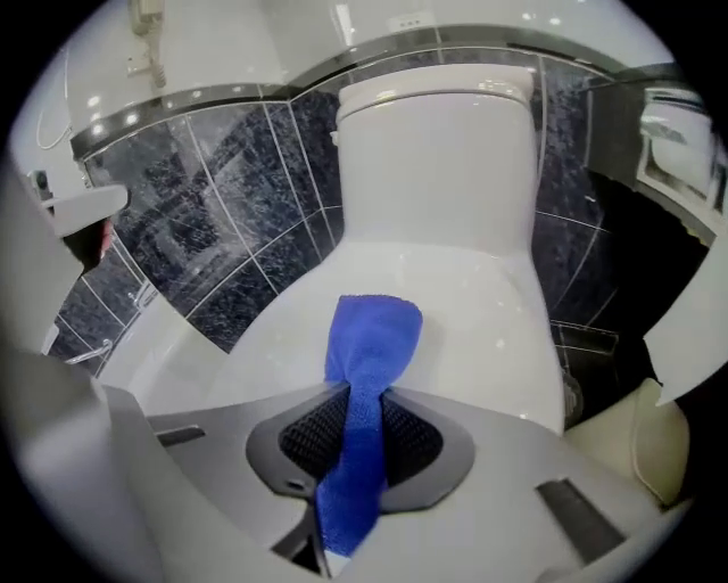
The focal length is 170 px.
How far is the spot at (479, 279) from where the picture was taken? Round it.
21cm
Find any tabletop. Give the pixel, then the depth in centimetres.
no tabletop in view
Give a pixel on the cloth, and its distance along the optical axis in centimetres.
(367, 341), 11cm
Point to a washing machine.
can't see any washing machine
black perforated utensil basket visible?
no
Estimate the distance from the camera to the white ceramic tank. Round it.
20cm
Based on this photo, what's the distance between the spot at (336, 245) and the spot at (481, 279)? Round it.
64cm
